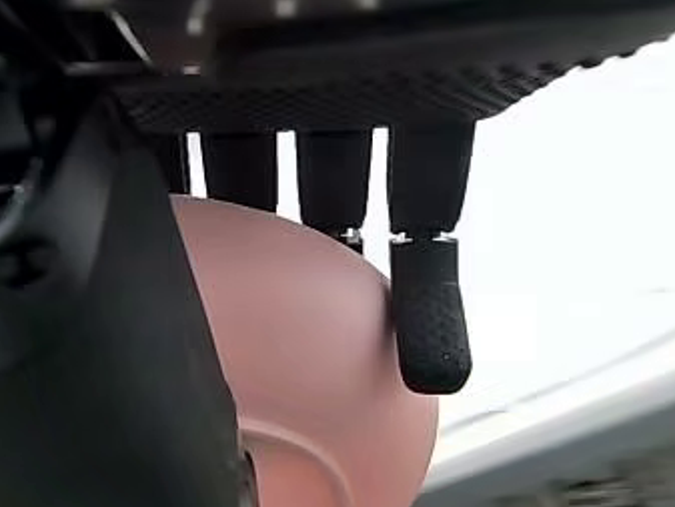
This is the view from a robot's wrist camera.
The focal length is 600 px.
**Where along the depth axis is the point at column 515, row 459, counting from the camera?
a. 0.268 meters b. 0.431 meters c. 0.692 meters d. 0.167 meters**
a

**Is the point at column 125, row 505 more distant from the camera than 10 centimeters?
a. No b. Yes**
a

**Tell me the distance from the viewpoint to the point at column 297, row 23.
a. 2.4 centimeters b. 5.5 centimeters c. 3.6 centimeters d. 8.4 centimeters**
b

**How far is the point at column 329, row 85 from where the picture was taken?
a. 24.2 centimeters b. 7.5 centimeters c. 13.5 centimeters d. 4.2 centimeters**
b

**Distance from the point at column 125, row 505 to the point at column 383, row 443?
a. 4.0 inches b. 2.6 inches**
b

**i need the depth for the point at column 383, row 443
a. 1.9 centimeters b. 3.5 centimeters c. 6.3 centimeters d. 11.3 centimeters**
d

